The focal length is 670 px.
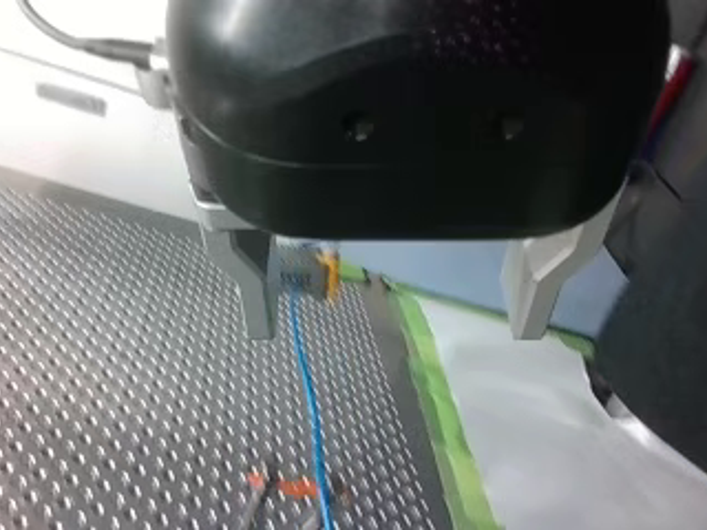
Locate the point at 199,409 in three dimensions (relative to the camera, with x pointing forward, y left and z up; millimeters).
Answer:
(540, 125, -117)

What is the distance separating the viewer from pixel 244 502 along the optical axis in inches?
18.29

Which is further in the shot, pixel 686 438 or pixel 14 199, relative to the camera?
pixel 686 438

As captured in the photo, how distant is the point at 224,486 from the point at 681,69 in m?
1.117

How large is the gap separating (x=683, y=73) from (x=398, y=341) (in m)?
0.798

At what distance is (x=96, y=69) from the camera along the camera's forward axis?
3.884 ft

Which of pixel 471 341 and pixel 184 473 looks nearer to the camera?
pixel 184 473

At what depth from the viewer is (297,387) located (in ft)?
2.020

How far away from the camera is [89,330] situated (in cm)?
58.3

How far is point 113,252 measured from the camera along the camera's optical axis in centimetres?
72.2

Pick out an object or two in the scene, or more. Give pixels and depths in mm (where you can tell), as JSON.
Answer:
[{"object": "blue cable", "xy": [312, 407]}, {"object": "orange-tipped clip", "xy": [297, 486], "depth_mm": 497}]

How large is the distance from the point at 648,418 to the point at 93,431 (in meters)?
0.687

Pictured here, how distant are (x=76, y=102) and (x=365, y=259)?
2.049 feet

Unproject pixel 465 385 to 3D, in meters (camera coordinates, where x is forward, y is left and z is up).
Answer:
(0.747, -0.125, -0.135)

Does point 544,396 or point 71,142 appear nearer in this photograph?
point 544,396

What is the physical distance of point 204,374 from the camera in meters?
0.582

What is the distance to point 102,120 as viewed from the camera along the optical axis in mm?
1219

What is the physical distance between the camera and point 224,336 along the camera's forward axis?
649mm
